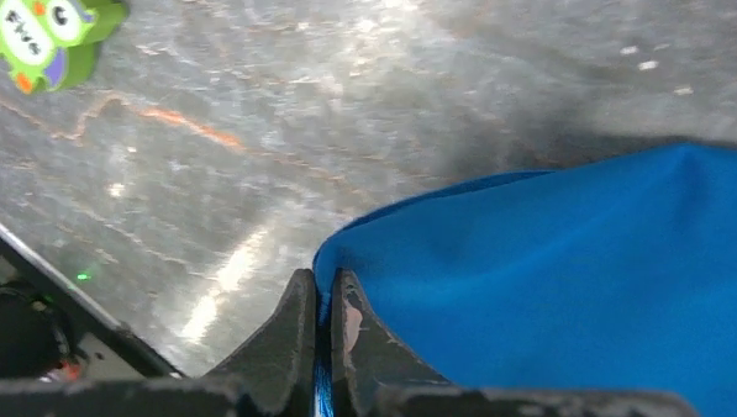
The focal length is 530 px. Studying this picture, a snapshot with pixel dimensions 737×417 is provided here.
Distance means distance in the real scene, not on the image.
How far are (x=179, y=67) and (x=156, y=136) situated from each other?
0.04 m

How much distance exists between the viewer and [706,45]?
169 millimetres

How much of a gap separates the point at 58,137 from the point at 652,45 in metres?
0.28

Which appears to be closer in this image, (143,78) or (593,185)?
(593,185)

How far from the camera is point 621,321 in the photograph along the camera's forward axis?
0.651ft

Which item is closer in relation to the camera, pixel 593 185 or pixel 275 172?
pixel 593 185

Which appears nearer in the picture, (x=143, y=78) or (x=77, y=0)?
(x=77, y=0)

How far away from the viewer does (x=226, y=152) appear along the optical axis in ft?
0.81

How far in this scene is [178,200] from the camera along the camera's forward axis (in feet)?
0.88

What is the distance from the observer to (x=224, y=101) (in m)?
0.23

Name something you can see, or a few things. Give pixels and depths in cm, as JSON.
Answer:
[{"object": "owl", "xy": [47, 5], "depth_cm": 22.2}]

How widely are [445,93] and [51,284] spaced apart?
0.29 meters

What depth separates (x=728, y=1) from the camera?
16.3 centimetres

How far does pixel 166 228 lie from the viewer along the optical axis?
281 millimetres

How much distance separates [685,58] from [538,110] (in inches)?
1.78

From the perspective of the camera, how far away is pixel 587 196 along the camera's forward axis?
18.6 centimetres

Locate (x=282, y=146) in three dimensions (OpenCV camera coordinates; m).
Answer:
(-0.039, -0.028, 0.234)

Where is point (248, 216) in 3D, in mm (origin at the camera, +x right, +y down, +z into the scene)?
(-59, 4, 258)
